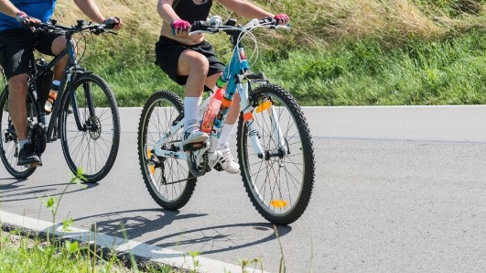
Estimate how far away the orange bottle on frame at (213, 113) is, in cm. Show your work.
Edge pixels: (219, 87), (204, 132)
Physical size ≈ 33.4 cm
Apparent size = √((219 − 204)² + (132 − 87)²) = 47 px
Focal length ≈ 850 px
Distance from the camera = focal length × physical size ÷ apparent size = 850 × 33.4 ÷ 47 = 604.0 cm
